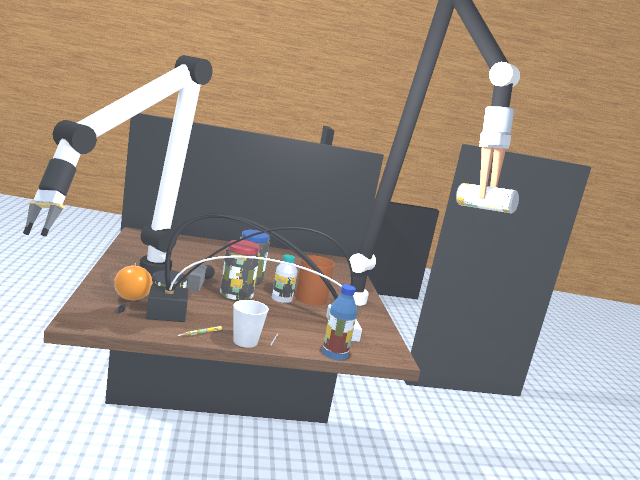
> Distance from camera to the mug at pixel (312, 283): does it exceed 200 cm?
no
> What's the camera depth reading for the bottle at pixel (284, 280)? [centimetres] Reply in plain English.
Estimated at 147 cm.
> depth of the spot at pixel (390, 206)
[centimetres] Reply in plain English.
Looks like 344 cm.
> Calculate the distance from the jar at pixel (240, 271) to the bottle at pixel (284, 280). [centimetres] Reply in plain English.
Roughly 12 cm.
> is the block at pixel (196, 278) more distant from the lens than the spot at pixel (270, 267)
no
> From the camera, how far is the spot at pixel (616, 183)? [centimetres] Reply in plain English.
It's 417 cm away.
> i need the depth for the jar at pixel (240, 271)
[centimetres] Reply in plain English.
The jar at pixel (240, 271) sits about 141 cm away.
